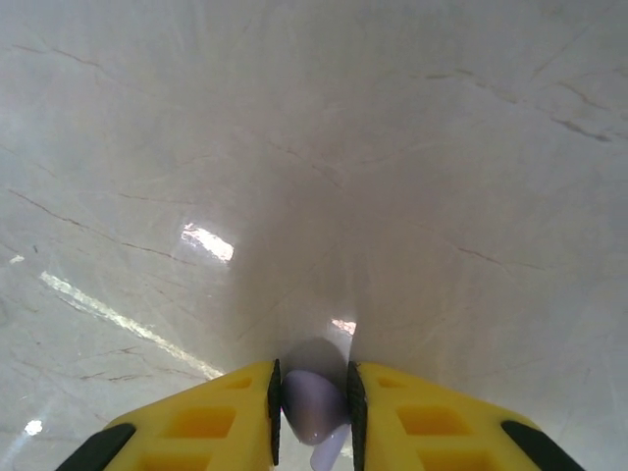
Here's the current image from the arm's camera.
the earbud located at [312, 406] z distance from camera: 8.8 centimeters
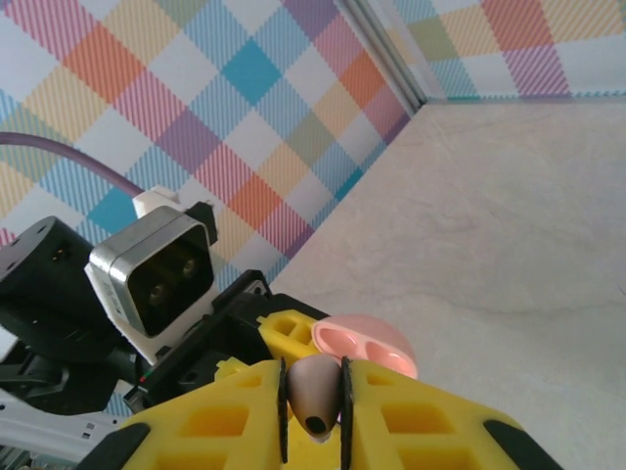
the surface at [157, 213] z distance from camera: 16.1 centimeters
